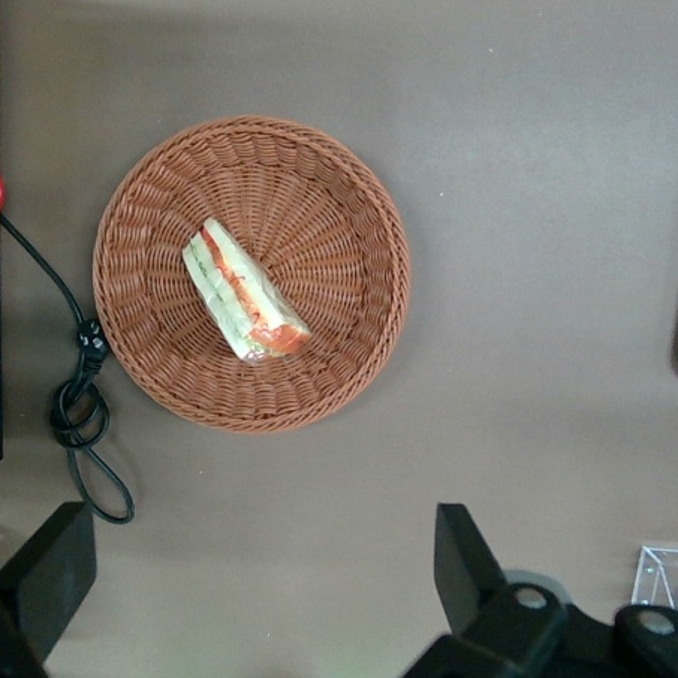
**Question:** Does aligning the hand with the basket at pixel (x=339, y=244) involve moving right?
**Answer:** Yes

**Question:** What vertical correction in the tool frame aligns the tool tip with the basket at pixel (x=339, y=244)?
**Answer:** The basket at pixel (x=339, y=244) is 0.064 meters up.

**Question:** how far ahead of the gripper tips is the basket at pixel (x=339, y=244) along its axis
**Answer:** The basket at pixel (x=339, y=244) is 0.420 meters ahead.

